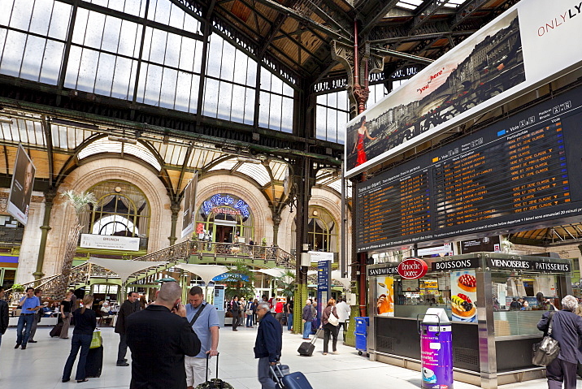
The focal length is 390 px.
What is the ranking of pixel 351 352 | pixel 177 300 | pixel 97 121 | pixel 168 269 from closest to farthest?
1. pixel 177 300
2. pixel 351 352
3. pixel 97 121
4. pixel 168 269

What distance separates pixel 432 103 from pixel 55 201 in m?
24.7

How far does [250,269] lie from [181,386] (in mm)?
21269

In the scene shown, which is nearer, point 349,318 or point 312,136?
point 349,318

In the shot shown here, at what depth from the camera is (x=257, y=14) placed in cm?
1666

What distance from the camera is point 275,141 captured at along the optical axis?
18.1 metres

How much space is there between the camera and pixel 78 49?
15886 millimetres

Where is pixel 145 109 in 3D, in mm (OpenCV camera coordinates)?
(-5491, -3229, 15663)

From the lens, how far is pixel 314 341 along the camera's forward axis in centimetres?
1253

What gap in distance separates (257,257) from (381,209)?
16.4m

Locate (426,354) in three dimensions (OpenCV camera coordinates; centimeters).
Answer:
(243, 286, 661)

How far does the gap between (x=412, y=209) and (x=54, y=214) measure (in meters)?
24.2

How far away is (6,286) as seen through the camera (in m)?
23.5

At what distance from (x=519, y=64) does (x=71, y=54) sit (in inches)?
608

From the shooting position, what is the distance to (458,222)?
7100 millimetres

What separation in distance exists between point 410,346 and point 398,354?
0.51 metres

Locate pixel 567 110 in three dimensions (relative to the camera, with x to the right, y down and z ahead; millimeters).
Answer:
(4167, -1272, 5597)

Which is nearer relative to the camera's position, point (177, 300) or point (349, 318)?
point (177, 300)

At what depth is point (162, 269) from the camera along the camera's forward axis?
2307cm

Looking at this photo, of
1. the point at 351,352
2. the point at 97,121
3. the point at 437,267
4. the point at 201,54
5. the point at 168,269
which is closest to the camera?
the point at 437,267

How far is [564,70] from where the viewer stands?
5.55m

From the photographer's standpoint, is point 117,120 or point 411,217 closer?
point 411,217

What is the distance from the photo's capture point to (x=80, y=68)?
1553 centimetres
